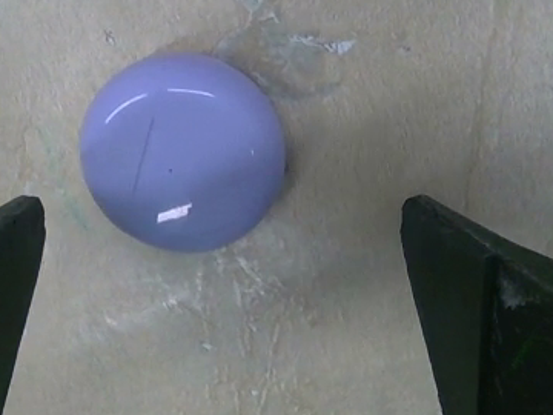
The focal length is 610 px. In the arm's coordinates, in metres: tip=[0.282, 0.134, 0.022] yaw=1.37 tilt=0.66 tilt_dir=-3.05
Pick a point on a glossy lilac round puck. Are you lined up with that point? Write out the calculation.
Glossy lilac round puck: pixel (182, 151)
Where the gripper would land, going straight down: (222, 210)
Gap right in the image ≈ -0.007 m
Gap up in the image ≈ 0.017 m
Image right, in the arm's axes = (cos(yaw), sin(yaw)) = (cos(1.37), sin(1.37)) = (0.199, 0.980)
Image up, in the arm's axes = (-sin(yaw), cos(yaw)) = (-0.980, 0.199)
Move = gap right · image right + gap up · image up = -0.007 · (0.199, 0.980) + 0.017 · (-0.980, 0.199) = (-0.018, -0.003) m
Goal = tip + move = (0.282, 0.134) + (-0.018, -0.003) = (0.264, 0.131) m
Length of the move = √((-0.018)² + (-0.003)²) = 0.018 m
Lined up (within 0.02 m)? 0.018 < 0.02, so yes
